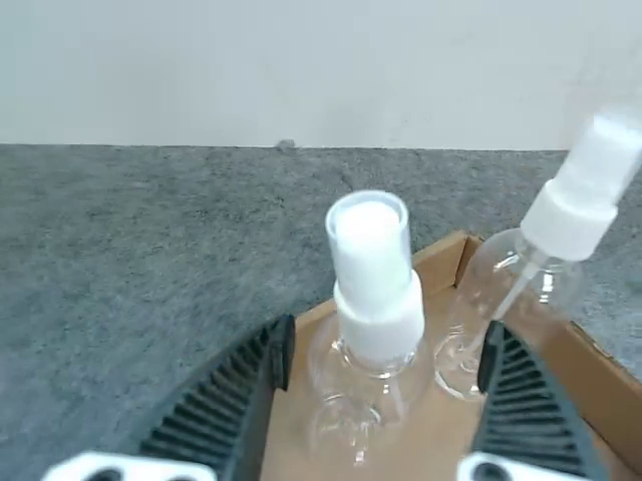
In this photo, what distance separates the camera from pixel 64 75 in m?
0.29

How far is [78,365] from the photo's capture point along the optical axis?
0.23 metres

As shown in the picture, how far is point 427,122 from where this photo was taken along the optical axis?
1.046ft

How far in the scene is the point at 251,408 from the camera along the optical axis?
0.09m

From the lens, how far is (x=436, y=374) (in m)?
0.23

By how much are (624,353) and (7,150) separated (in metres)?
0.41

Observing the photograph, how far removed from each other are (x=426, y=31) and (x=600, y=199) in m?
0.18

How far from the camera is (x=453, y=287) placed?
0.851 ft

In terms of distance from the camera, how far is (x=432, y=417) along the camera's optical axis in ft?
0.70

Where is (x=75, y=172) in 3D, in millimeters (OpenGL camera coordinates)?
(-175, 46, -309)

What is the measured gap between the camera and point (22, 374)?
0.22 m

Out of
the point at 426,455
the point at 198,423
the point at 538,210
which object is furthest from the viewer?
the point at 426,455

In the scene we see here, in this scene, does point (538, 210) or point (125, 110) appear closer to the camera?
point (538, 210)

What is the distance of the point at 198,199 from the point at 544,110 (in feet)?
0.80

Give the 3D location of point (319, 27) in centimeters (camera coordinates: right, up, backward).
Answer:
(-0.8, 12.5, -26.6)

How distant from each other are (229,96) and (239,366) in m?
0.24

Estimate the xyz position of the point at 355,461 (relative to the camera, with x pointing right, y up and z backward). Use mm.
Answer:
(10, -97, -200)

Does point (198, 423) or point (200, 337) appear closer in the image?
point (198, 423)

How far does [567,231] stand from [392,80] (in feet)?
0.62

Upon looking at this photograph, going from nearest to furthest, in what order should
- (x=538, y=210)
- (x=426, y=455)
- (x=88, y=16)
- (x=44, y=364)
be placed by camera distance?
1. (x=538, y=210)
2. (x=426, y=455)
3. (x=44, y=364)
4. (x=88, y=16)

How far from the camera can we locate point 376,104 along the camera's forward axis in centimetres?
30.6

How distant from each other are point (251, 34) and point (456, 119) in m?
0.15
